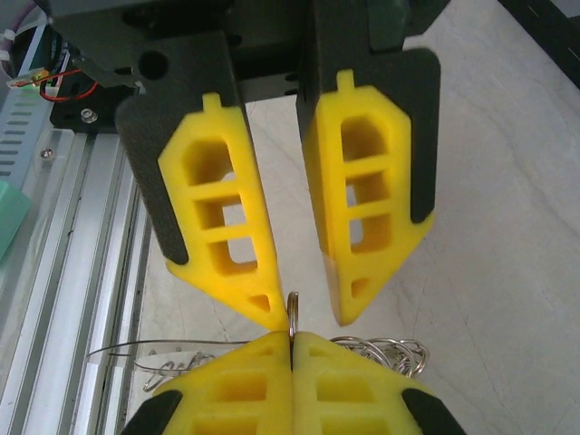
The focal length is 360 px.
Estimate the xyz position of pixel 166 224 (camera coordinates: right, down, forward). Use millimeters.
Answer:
(-28, 1, 84)

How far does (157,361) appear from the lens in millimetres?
250

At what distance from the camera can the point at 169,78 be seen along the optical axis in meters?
0.076

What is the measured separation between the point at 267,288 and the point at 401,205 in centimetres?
3.9

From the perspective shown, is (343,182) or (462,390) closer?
(343,182)

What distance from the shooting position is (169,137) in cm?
7.7

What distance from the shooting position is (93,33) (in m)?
0.073

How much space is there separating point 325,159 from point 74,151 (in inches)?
12.21

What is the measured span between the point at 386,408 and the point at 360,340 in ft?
0.704

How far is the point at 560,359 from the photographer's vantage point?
0.913 ft

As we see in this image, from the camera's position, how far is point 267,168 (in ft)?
1.082

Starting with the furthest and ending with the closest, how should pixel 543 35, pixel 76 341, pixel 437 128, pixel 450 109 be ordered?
pixel 543 35, pixel 450 109, pixel 76 341, pixel 437 128

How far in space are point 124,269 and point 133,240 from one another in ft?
0.081

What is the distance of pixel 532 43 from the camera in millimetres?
449

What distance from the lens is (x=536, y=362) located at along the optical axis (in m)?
0.275

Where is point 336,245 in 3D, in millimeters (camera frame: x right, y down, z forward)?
(13, 7, 89)

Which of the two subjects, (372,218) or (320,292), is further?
(320,292)
